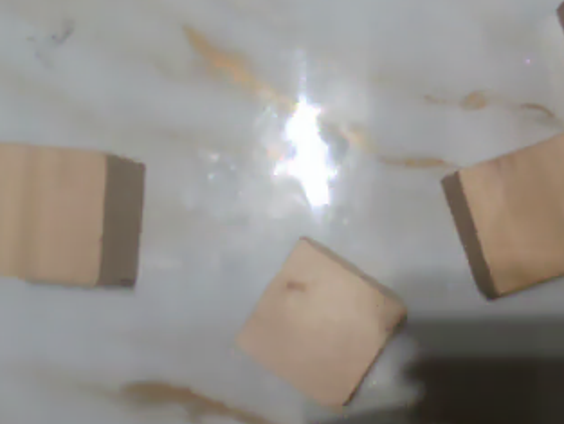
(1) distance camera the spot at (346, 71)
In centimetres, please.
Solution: 35.9
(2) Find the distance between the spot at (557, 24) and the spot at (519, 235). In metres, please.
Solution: 0.106
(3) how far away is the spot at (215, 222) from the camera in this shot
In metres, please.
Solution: 0.361
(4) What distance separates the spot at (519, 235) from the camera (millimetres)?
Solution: 305
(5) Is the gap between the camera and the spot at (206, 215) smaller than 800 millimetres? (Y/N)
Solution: Y.
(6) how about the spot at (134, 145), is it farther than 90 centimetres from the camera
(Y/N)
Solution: N.
